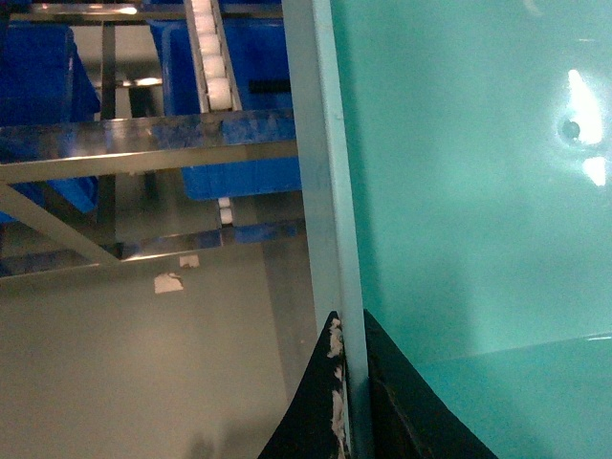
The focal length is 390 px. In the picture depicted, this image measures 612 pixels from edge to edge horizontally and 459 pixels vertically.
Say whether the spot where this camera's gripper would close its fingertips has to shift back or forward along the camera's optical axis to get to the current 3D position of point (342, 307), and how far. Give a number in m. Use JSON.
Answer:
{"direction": "back", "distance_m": 0.021}

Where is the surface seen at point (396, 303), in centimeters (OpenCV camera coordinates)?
(3.9, 3.1, 17.9)

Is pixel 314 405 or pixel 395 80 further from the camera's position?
pixel 395 80

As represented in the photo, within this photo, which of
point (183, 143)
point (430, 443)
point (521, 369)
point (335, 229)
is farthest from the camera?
point (183, 143)

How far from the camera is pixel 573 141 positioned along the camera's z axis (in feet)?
0.65

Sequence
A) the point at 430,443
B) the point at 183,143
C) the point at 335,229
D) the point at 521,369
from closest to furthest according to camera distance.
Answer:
the point at 430,443 < the point at 335,229 < the point at 521,369 < the point at 183,143

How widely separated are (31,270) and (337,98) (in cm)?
79.4

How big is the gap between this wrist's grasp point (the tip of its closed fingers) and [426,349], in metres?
0.10

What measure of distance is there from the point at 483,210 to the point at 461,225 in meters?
0.01

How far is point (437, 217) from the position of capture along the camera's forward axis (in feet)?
0.61

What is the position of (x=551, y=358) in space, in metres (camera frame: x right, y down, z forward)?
(0.114, 0.057, 0.181)

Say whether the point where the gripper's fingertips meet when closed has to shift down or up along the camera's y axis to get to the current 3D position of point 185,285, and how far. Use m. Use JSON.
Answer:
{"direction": "down", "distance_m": 0.100}

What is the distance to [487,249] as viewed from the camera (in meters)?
0.19

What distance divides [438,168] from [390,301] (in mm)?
69

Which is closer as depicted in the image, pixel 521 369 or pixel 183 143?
pixel 521 369

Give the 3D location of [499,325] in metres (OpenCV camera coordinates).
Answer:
(0.092, 0.043, 0.187)

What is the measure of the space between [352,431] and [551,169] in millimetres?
182

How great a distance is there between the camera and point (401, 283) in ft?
0.59

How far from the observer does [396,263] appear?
0.18 m

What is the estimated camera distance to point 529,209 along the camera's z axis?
193mm

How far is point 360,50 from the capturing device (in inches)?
7.30

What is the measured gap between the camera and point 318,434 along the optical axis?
0.201 ft

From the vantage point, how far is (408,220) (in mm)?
183

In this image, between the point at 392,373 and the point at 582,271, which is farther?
the point at 582,271

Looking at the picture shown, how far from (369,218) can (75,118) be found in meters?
0.67

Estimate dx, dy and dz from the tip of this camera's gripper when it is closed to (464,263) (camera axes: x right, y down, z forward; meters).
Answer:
(0.065, -0.010, 0.086)

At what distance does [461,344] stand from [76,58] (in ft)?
2.77
